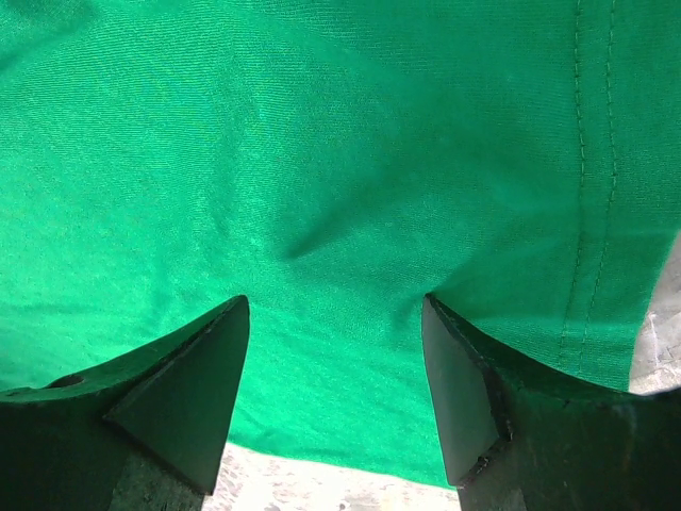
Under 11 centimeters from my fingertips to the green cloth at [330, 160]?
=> yes
